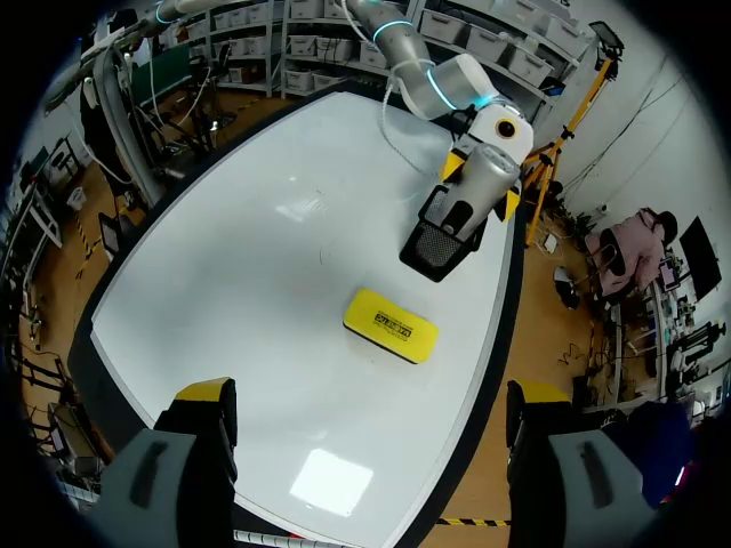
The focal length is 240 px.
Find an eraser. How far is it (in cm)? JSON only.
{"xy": [391, 325], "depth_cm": 27.4}
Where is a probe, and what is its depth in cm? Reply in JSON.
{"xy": [486, 183], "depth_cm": 18.3}
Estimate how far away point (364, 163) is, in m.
0.42
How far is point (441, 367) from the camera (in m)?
0.29
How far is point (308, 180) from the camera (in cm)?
38.1
